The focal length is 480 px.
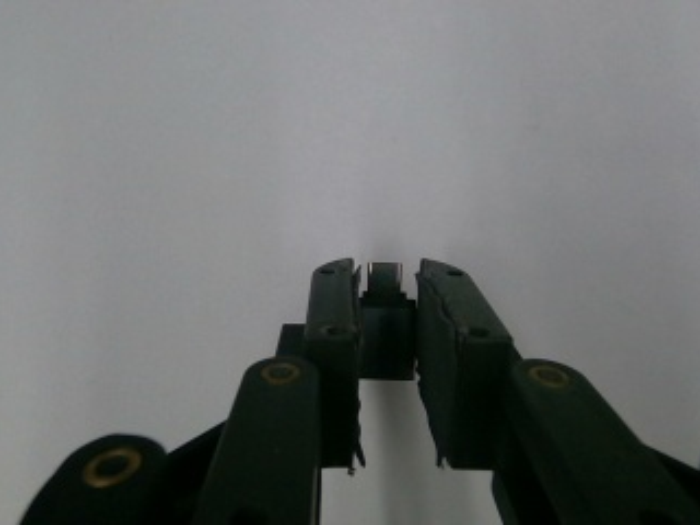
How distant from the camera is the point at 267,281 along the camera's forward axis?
133mm

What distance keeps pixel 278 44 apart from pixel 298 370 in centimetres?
11.1

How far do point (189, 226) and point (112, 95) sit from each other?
49 millimetres

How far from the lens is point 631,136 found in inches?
5.27

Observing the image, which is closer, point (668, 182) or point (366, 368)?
point (366, 368)

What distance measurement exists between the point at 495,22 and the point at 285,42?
0.06 metres

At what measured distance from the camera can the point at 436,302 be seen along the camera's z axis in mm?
83

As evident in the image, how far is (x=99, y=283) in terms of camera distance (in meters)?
0.14

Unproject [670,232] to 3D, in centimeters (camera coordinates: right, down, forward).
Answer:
(8.6, -0.8, 13.0)

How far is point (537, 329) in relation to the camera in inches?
5.03

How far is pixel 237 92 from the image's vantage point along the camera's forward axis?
0.463 feet

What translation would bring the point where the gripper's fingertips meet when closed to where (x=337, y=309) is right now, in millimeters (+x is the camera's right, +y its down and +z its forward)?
(-8, 1, -32)

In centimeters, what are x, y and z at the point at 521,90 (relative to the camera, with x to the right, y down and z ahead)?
(4.9, -4.9, 13.7)

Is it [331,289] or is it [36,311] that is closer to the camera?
[331,289]

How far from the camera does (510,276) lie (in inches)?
5.12

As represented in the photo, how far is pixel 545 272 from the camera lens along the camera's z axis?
0.13 meters

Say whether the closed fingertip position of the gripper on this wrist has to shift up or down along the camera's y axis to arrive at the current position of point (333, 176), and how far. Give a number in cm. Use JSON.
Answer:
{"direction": "up", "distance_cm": 3.1}

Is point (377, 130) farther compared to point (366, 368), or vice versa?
point (377, 130)

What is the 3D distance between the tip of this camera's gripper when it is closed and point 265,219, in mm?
42

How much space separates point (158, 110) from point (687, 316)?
6.27 inches

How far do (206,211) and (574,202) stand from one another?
0.339 ft

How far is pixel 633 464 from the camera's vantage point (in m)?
0.05

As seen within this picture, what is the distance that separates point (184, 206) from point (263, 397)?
0.09 meters

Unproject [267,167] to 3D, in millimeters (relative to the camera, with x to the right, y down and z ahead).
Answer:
(-24, -28, 138)

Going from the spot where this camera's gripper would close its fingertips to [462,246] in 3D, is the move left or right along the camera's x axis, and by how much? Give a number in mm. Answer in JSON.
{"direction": "right", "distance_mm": 25}
